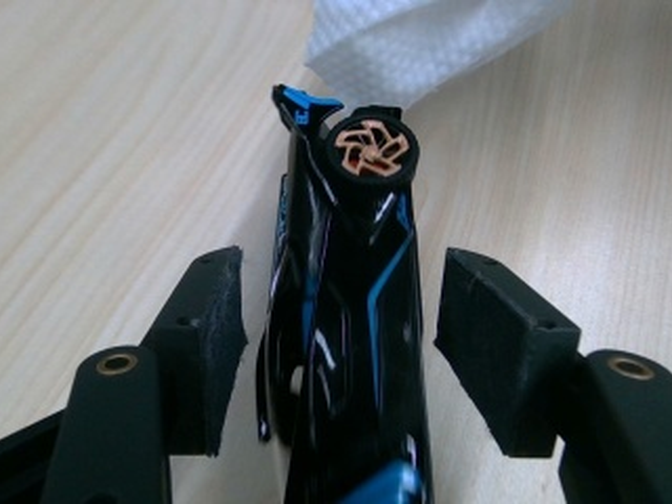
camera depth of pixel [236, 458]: 0.135 m
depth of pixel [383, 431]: 0.074 m
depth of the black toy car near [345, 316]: 0.080 m
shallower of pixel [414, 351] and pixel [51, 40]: pixel [414, 351]
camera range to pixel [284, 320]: 0.087 m
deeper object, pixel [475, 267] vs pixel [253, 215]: pixel [253, 215]
